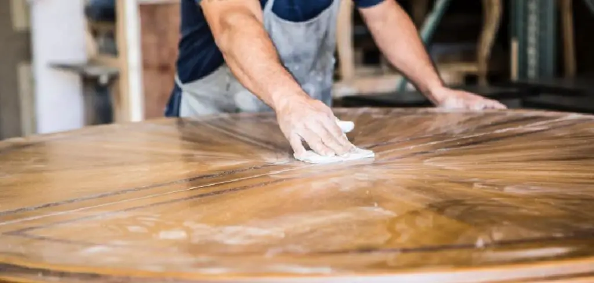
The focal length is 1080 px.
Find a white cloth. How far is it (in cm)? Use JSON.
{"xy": [337, 158], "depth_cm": 206.0}
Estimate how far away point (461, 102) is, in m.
2.81
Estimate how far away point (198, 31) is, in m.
2.94
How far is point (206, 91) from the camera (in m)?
2.99
